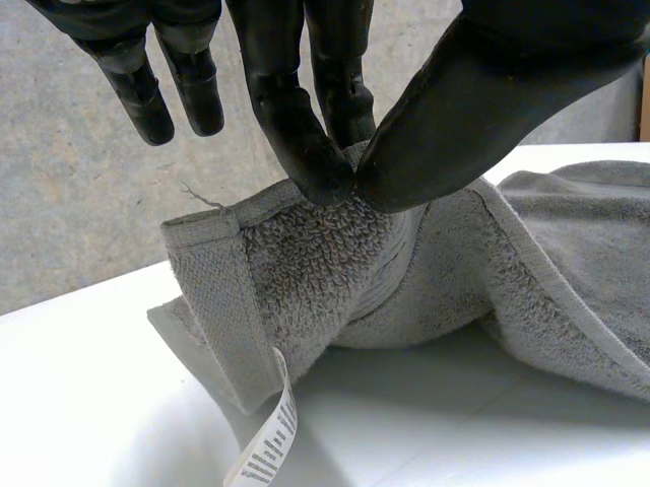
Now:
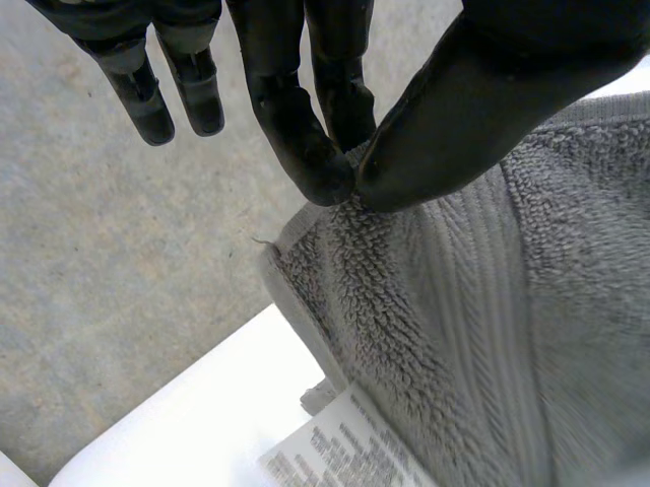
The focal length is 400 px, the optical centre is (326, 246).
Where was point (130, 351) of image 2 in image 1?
[6, 262]
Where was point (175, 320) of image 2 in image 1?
[63, 246]
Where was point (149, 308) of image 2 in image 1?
[39, 228]
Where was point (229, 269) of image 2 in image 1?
[133, 215]
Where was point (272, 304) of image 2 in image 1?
[167, 261]
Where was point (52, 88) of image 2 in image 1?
out of view
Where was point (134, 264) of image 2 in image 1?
[35, 181]
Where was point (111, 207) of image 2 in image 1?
[26, 119]
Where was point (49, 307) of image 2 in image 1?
out of view
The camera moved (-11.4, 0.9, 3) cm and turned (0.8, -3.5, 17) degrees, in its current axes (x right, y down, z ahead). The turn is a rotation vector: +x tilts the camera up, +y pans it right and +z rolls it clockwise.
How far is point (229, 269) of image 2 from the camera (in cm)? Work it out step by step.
Same point in image 1: (133, 215)
Lens distortion: small
With the camera's turn undone = (133, 215) rotated by (-0.8, 3.5, -17) degrees = (162, 274)
Shift in x = 162 - 229 = -67 px
Pixels from centre = 162 - 326 = -164 px
Depth = (focal length · move right - pixels from centre · move ahead) / shift = (400 · (-11.4) - (-164) · 3) / (-67) = (-4560 - (-492)) / (-67) = -4068 / (-67) = 60.7 cm
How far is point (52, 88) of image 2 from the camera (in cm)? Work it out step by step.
Same point in image 1: out of view, so can't triangulate
Depth by eye ≈ 48.4 cm
